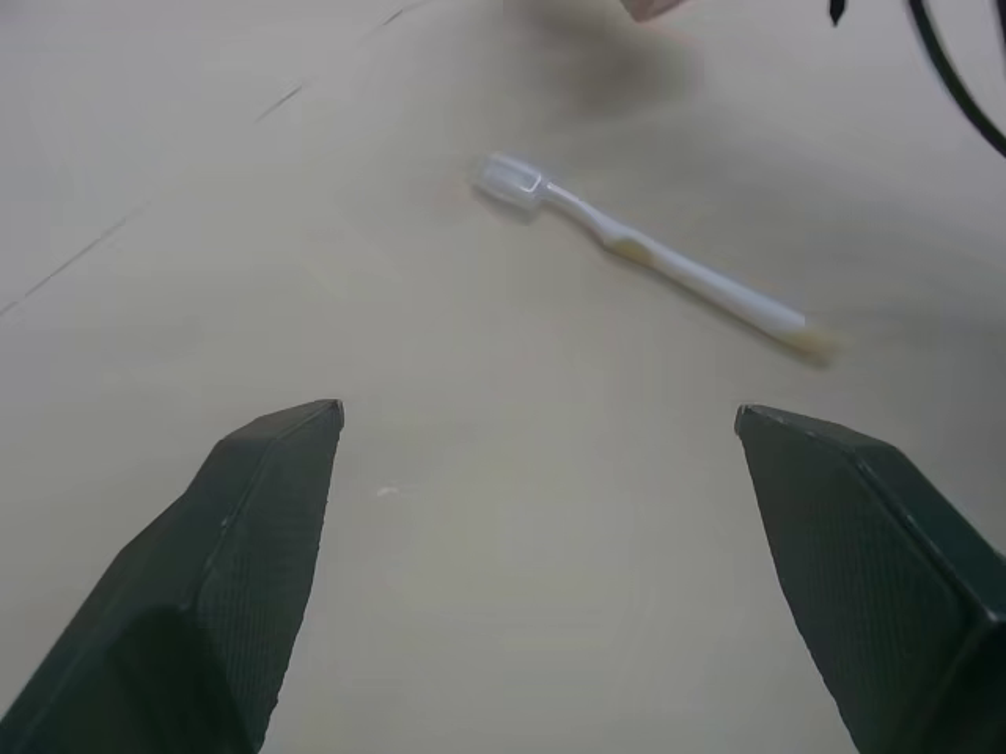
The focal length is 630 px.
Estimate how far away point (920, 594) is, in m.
0.061
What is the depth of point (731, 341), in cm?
27.2
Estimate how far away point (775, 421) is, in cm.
9.1
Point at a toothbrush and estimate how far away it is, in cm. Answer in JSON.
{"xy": [511, 181], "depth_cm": 30.6}
